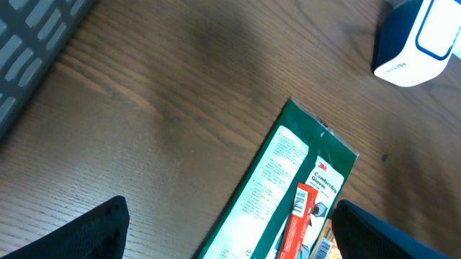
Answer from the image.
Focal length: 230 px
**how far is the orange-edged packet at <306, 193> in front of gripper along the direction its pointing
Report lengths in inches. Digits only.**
6.5

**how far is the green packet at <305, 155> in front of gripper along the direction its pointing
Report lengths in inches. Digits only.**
7.6

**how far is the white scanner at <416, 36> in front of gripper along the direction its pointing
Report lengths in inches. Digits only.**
11.3

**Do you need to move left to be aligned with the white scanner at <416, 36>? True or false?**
False.

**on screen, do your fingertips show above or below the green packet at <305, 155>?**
Below.

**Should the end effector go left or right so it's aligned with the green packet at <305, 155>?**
right

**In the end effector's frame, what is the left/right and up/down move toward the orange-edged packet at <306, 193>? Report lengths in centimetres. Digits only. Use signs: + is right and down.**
9.7, 13.4

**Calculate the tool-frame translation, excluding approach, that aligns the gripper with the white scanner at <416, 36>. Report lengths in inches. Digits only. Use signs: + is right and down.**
10.4, -1.9

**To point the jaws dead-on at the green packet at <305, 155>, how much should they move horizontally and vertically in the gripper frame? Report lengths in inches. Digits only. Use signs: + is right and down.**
3.8, 3.8

